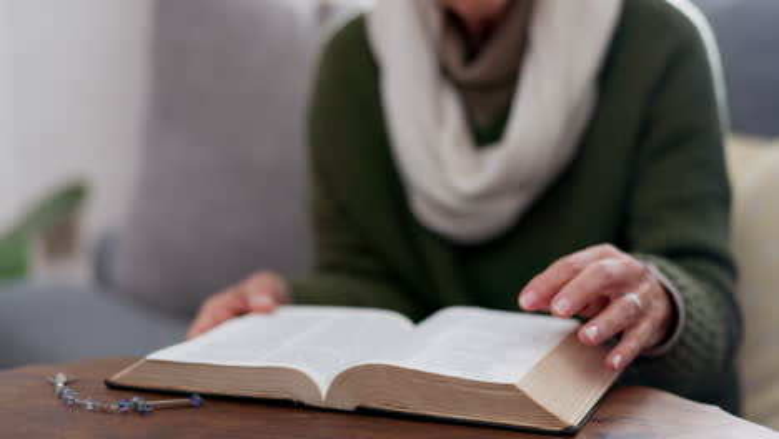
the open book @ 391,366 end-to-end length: 13.4 in
